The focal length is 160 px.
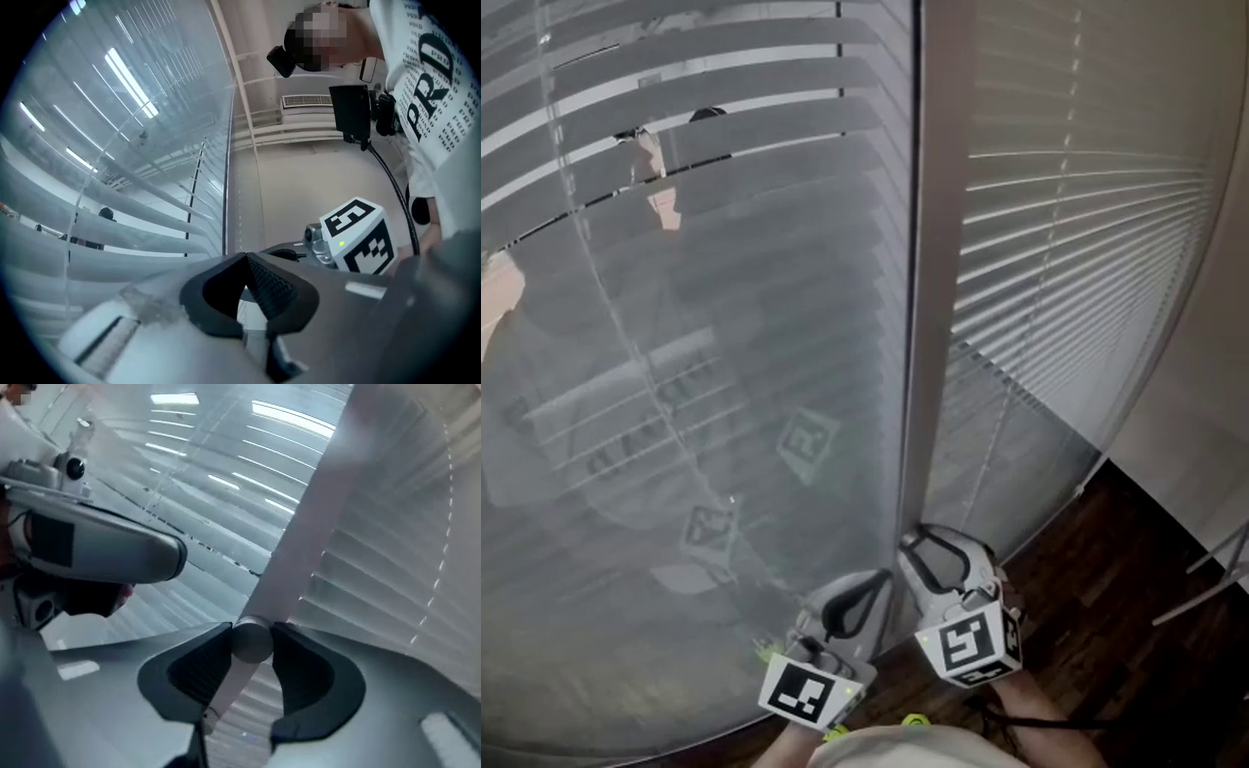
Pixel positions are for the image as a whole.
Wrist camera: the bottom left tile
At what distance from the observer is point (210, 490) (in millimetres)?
164

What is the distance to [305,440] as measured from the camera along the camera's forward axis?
134 mm

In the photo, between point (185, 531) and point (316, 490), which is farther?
point (185, 531)

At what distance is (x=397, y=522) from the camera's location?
0.349 ft

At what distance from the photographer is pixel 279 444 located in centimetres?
14.1

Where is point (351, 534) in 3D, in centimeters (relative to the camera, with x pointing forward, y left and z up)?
(11.5, -9.8, 3.4)

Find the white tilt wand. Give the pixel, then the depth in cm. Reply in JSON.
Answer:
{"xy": [251, 644], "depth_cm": 10.8}

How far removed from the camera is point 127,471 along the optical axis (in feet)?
0.66

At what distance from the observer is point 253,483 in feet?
0.49

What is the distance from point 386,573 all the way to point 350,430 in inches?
5.47

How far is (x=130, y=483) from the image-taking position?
0.20 m

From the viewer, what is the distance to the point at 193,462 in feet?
0.56

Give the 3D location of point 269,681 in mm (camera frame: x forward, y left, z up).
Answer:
(146, -27, -108)

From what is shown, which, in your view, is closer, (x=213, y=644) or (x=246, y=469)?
(x=213, y=644)

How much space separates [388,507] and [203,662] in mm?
199

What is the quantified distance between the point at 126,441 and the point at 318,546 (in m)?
0.40

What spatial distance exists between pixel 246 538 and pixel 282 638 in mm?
100

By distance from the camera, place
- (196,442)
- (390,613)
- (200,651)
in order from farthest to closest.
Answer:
(196,442)
(390,613)
(200,651)
